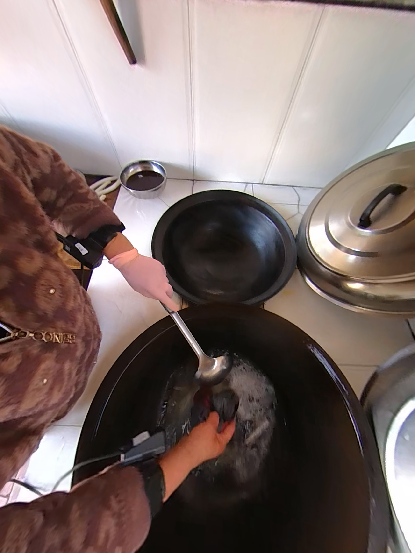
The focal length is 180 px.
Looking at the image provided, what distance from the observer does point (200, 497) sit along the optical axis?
0.434 meters

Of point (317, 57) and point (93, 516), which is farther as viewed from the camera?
point (317, 57)

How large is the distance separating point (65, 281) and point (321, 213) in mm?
624

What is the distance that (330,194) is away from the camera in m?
0.526

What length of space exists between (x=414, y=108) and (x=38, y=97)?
1.129m

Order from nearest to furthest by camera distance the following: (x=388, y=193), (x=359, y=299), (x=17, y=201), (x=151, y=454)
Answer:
(x=17, y=201), (x=151, y=454), (x=388, y=193), (x=359, y=299)

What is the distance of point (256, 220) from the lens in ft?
2.354

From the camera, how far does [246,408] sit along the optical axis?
0.540m

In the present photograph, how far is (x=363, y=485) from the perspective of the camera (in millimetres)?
403

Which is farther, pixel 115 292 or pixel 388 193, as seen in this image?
pixel 115 292

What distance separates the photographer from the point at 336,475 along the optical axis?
0.432m

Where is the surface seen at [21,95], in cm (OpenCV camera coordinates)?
(-56.8, -55.2, 56.3)

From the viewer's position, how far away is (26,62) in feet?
1.628

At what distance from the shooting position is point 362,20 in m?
0.468

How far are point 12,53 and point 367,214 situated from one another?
98.8 cm

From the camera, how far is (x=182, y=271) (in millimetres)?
665

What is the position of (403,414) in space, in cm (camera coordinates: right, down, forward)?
(34.8, 24.5, 32.7)

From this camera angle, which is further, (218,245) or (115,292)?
(218,245)

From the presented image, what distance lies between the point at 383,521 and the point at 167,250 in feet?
2.471

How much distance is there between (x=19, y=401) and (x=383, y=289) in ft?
2.068

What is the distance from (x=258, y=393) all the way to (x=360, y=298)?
1.265 ft

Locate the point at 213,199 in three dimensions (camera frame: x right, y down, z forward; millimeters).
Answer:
(24, -302, 719)

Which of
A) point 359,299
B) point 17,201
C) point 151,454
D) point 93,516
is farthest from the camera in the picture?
point 359,299
